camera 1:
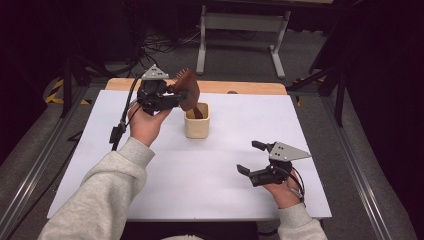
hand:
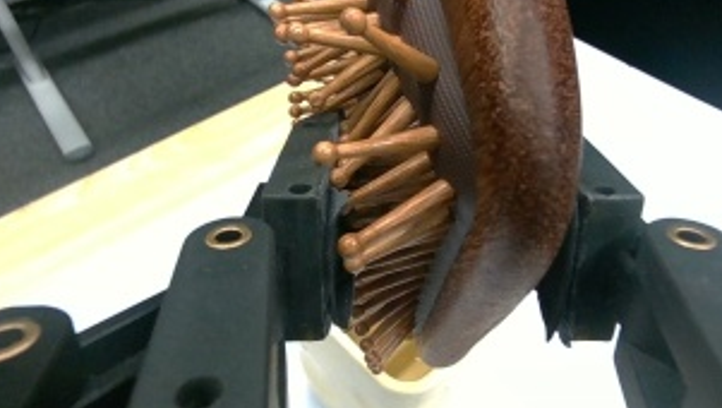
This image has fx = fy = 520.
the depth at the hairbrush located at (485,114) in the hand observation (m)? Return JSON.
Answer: {"estimate_m": 0.069}
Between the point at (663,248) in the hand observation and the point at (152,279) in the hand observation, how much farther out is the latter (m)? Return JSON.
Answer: {"estimate_m": 0.280}
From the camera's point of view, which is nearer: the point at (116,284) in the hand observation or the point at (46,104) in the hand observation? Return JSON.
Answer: {"estimate": "point at (116,284) in the hand observation"}
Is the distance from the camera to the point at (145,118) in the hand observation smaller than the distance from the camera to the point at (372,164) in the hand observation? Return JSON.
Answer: {"estimate": false}
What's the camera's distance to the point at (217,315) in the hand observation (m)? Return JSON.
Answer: {"estimate_m": 0.063}
